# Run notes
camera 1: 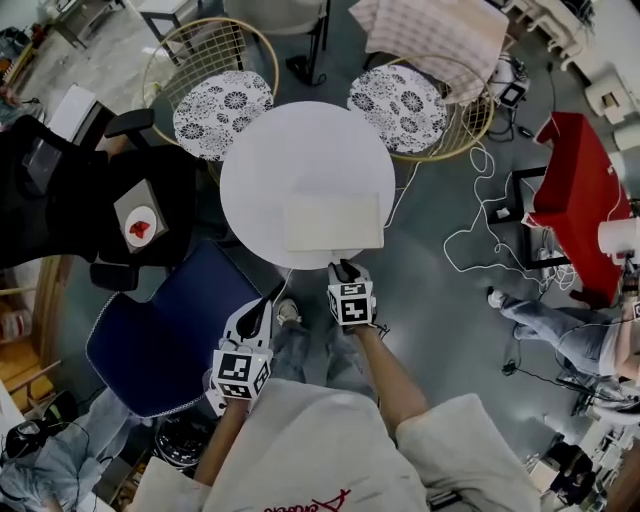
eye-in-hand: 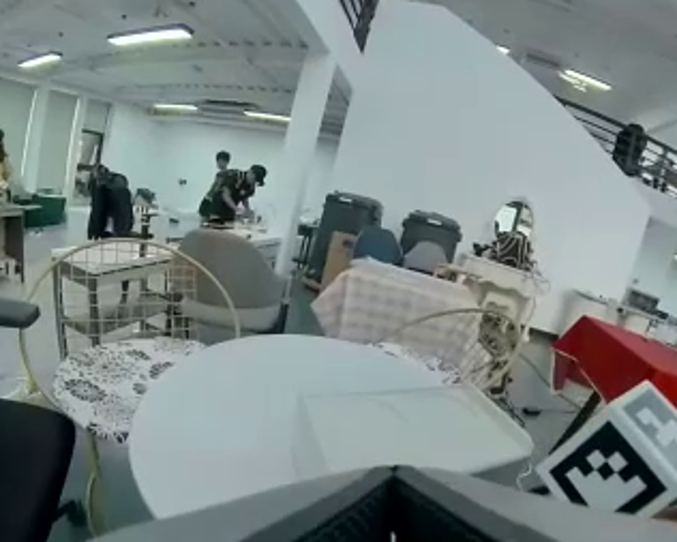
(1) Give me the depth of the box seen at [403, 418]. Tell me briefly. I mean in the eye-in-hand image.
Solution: 1.1 ft.
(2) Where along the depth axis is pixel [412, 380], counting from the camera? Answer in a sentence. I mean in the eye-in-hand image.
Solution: It's roughly 1.9 ft from the lens.
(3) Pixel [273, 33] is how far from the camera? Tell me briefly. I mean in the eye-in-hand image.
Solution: 10.6 ft from the camera.
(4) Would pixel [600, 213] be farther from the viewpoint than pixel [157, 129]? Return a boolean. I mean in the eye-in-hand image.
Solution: False
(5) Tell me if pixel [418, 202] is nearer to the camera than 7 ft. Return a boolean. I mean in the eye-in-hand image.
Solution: False
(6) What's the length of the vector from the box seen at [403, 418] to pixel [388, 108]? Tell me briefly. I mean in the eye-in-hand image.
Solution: About 13.0 ft apart.
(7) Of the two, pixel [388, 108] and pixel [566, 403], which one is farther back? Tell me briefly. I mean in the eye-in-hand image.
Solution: Pixel [388, 108].
